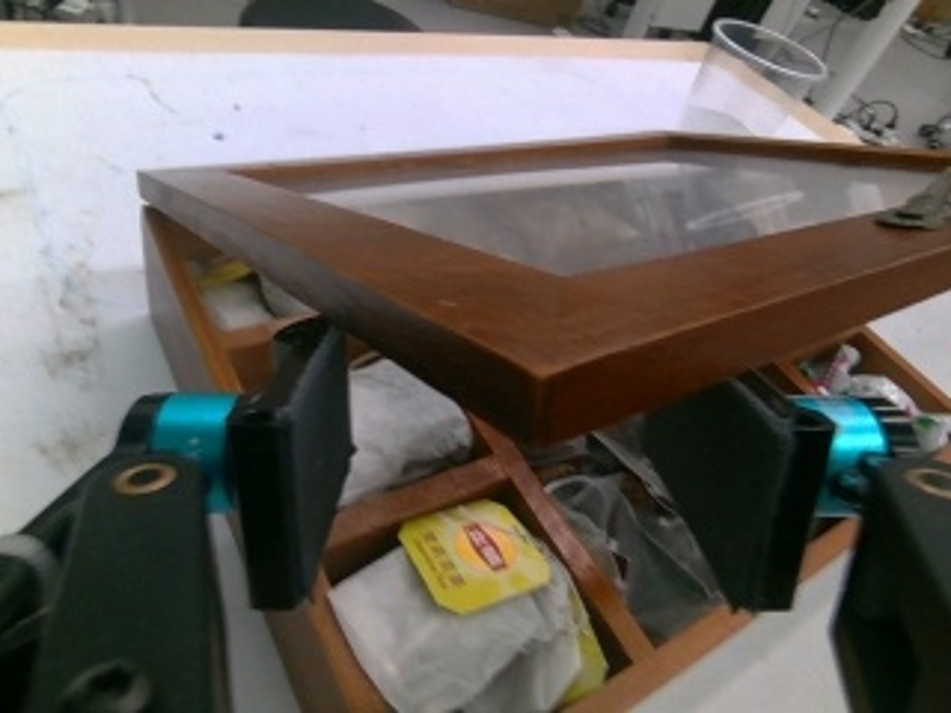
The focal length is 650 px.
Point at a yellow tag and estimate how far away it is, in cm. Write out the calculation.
Position in the image: (476, 557)
Edge pixels: (457, 509), (493, 603)
Span in pixels = √((493 - 457)² + (603 - 509)²) = 101 px
True span ≈ 2.6 cm
Depth = focal length × true span / span in pixels = 650 × 2.6 / 101 = 16.7 cm
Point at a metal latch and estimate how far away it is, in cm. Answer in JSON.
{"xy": [934, 203], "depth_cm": 13.6}
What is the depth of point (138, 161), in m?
0.309
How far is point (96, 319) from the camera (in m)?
0.239
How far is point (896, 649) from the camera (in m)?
0.065
